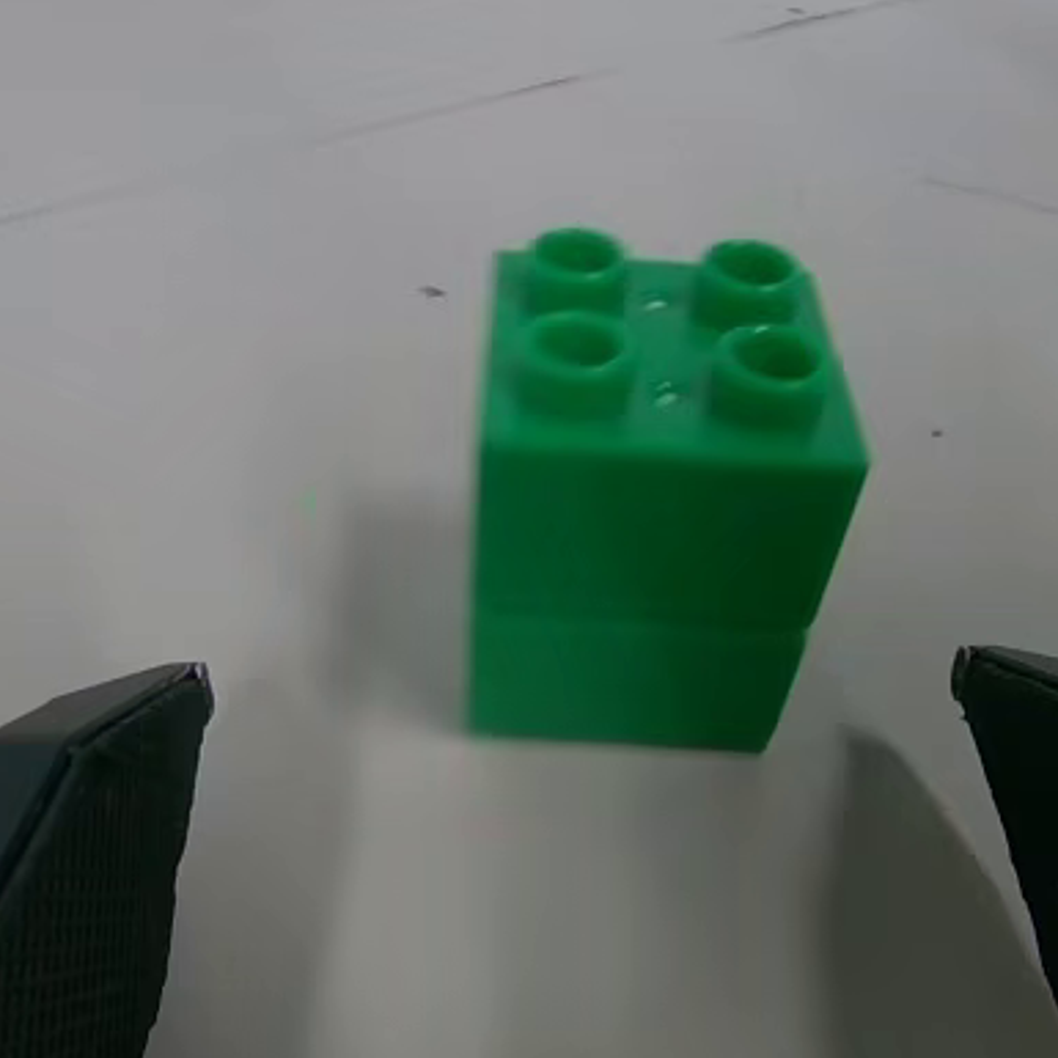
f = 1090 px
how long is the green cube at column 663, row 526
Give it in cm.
About 5.0 centimeters
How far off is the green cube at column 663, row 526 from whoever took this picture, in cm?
About 9.5 centimeters
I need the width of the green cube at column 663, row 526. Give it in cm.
About 3.2 centimeters
